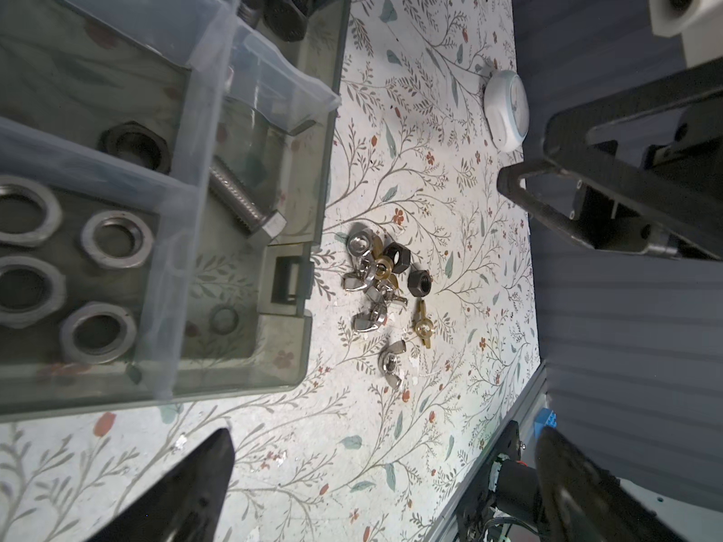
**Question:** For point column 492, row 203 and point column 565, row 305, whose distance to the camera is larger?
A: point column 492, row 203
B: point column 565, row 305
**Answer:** B

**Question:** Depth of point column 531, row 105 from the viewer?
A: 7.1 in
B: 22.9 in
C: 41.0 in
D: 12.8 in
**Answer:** B

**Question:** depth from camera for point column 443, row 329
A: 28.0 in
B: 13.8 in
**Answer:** B

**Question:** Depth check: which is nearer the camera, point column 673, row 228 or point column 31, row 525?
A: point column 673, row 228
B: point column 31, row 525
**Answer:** A

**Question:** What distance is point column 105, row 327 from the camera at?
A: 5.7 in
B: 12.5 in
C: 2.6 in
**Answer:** A

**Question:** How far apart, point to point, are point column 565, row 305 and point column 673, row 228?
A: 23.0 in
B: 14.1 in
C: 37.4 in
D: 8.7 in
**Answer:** A

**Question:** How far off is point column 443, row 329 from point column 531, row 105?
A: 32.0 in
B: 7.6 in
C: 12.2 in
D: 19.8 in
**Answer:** D

